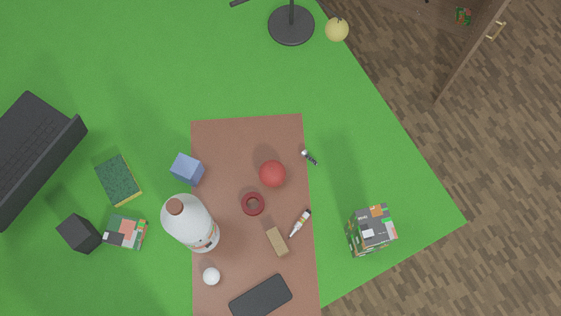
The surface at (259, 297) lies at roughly 1.103 m from the camera.
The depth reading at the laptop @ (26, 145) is 1.226 m.
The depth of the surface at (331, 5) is 2.459 m.
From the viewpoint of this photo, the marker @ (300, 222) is 1.152 m away.
